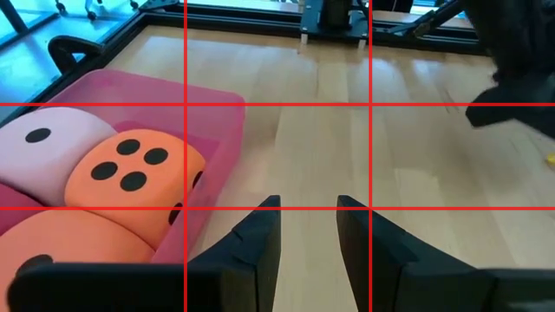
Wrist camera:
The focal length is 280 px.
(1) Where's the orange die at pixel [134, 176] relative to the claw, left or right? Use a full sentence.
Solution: To bring the tool in line with the orange die at pixel [134, 176], nudge it left.
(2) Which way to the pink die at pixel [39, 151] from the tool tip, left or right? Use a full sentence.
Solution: Relative to my fingers, the pink die at pixel [39, 151] is on my left.
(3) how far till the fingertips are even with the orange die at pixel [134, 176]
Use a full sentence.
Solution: Only counting the approach direction, the orange die at pixel [134, 176] is forward of the fingertip plane by 90 mm.
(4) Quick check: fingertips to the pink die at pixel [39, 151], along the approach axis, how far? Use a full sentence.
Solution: Only counting the approach direction, the pink die at pixel [39, 151] is forward of the fingertip plane by 103 mm.
